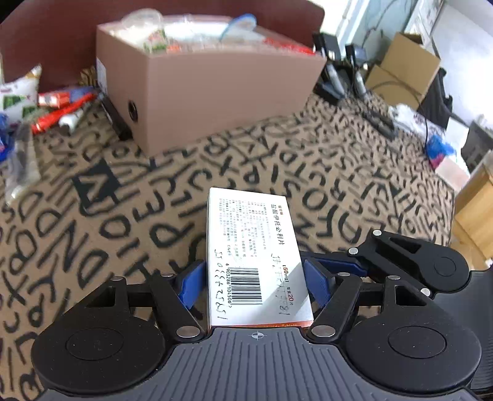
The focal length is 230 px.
The vertical direction in the picture that takes the barcode to the brown cardboard container at pixel (209, 83) is up.
Distance to the camera of the barcode, compared with the brown cardboard container at pixel (209, 83): closer.
